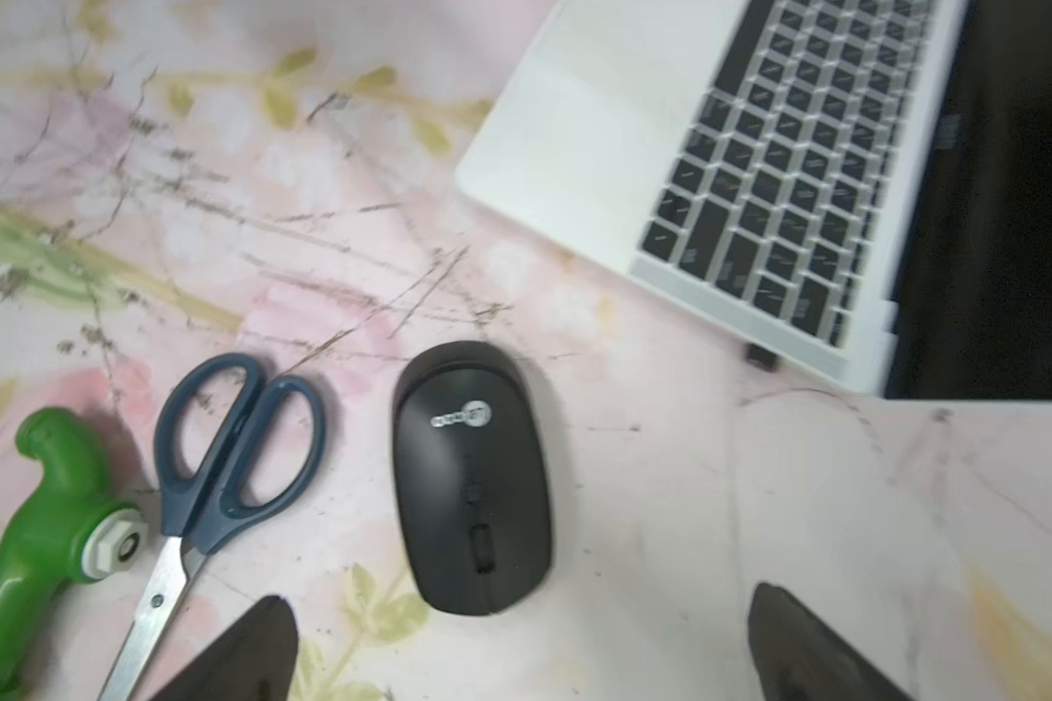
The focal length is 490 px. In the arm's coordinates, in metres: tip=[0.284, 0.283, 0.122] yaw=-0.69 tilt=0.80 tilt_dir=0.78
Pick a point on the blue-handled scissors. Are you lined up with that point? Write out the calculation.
Blue-handled scissors: pixel (237, 434)
Going straight down, the gripper lands at: (495, 572)
Offset right in the picture ≈ -0.105 m
Offset up in the picture ≈ 0.047 m
Picture right, in the arm's axes = (cos(yaw), sin(yaw)) = (cos(-0.69), sin(-0.69)) = (0.771, -0.637)
Picture up, in the arm's axes = (-sin(yaw), cos(yaw)) = (0.637, 0.771)
Move = offset right × picture right + offset up × picture up = -0.105 × (0.771, -0.637) + 0.047 × (0.637, 0.771) = (-0.051, 0.103) m
Goal = tip + move = (0.284, 0.283) + (-0.051, 0.103) = (0.233, 0.386) m
Distance to move = √((-0.051)² + 0.103²) = 0.115 m
Lined up (within 0.02 m)? 0.115 ≥ 0.02, so no
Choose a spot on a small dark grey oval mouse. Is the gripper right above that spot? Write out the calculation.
Small dark grey oval mouse: pixel (472, 476)
Going straight down, the gripper lands at: (495, 572)
Offset right in the picture ≈ -0.010 m
Offset up in the picture ≈ 0.032 m
Picture right, in the arm's axes = (cos(yaw), sin(yaw)) = (cos(-0.69), sin(-0.69)) = (0.771, -0.637)
Picture up, in the arm's axes = (-sin(yaw), cos(yaw)) = (0.637, 0.771)
Move = offset right × picture right + offset up × picture up = -0.010 × (0.771, -0.637) + 0.032 × (0.637, 0.771) = (0.013, 0.031) m
Goal = tip + move = (0.284, 0.283) + (0.013, 0.031) = (0.297, 0.314) m
Distance to move = √(0.013² + 0.031²) = 0.034 m
Lined up (within 0.02 m)? 0.034 ≥ 0.02, so no
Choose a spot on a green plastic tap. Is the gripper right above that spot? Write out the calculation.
Green plastic tap: pixel (29, 542)
Going straight down, the gripper lands at: (495, 572)
Offset right in the picture ≈ -0.162 m
Offset up in the picture ≈ 0.010 m
Picture right, in the arm's axes = (cos(yaw), sin(yaw)) = (cos(-0.69), sin(-0.69)) = (0.771, -0.637)
Picture up, in the arm's axes = (-sin(yaw), cos(yaw)) = (0.637, 0.771)
Move = offset right × picture right + offset up × picture up = -0.162 × (0.771, -0.637) + 0.010 × (0.637, 0.771) = (-0.119, 0.111) m
Goal = tip + move = (0.284, 0.283) + (-0.119, 0.111) = (0.165, 0.394) m
Distance to move = √((-0.119)² + 0.111²) = 0.163 m
Lined up (within 0.02 m)? 0.163 ≥ 0.02, so no
